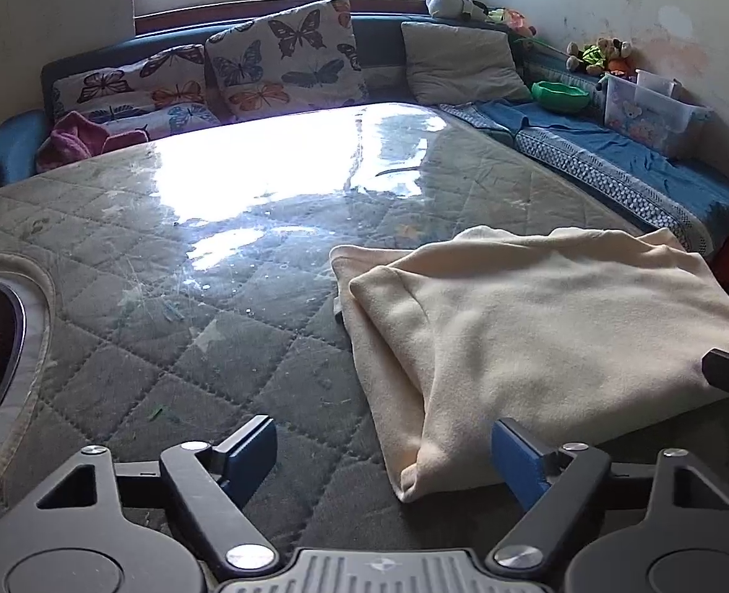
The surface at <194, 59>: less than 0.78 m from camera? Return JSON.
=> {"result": false}
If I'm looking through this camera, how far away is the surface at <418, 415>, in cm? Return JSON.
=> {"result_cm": 19.8}
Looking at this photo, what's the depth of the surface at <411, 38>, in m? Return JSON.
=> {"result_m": 1.899}
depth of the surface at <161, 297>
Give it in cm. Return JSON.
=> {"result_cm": 27.5}
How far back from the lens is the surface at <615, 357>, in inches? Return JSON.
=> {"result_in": 8.1}
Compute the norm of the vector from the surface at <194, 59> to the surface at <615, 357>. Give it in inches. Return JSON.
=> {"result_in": 71.1}
